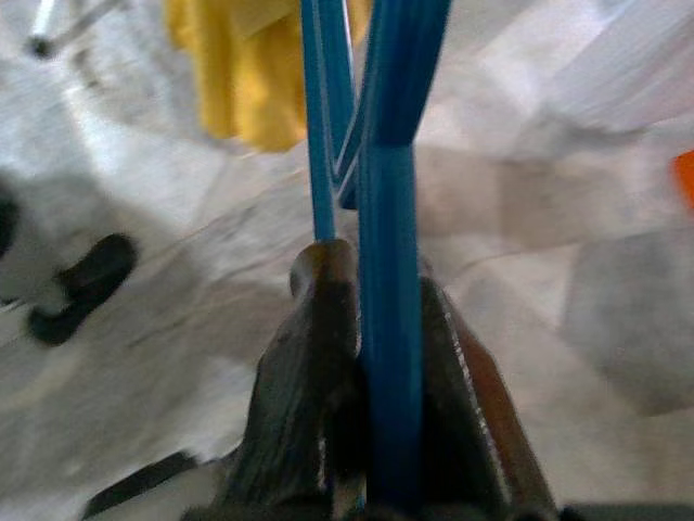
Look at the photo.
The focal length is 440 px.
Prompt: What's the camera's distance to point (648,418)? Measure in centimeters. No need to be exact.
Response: The depth is 82 cm.

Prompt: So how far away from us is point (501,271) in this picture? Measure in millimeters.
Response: Depth: 799 mm.

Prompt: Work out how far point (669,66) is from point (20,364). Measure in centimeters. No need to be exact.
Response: I'd say 106 cm.

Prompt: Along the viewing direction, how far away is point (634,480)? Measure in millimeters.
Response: It's roughly 807 mm from the lens.

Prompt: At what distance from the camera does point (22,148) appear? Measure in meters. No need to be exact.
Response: 0.74 m, roughly.

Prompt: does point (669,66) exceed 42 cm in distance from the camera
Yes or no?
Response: yes

